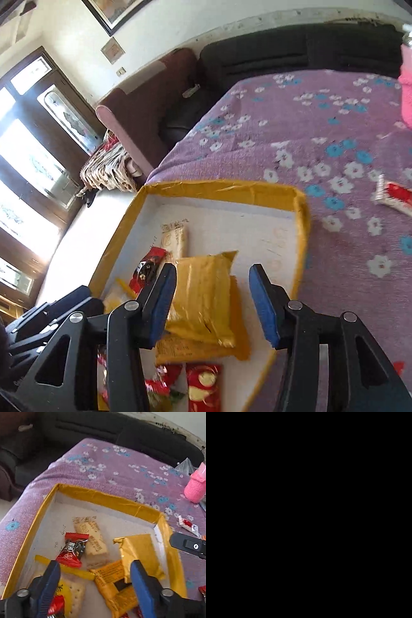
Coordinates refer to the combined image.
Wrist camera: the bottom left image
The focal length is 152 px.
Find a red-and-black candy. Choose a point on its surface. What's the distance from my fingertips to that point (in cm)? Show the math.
Where the fingertips would meet: pixel (94, 563), depth ≈ 13.1 cm
Red-and-black candy: pixel (73, 551), depth ≈ 20.5 cm
Ahead = object depth - fingertip depth = 20.5 - 13.1 = 7.4 cm
Right of the fingertips ≈ -3.0 cm
Down from the fingertips ≈ 0.2 cm
Straight-line distance = √(ahead² + right² + down²) = √(7.4² + (-3.0)² + 0.2²) = 8.0 cm
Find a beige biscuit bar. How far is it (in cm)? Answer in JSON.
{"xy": [90, 540], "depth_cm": 23.5}
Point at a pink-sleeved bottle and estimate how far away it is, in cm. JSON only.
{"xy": [198, 486], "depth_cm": 42.0}
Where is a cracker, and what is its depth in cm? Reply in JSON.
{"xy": [73, 594], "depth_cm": 16.4}
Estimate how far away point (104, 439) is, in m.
1.269
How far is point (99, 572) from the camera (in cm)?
19.4
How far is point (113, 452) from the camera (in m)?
0.559
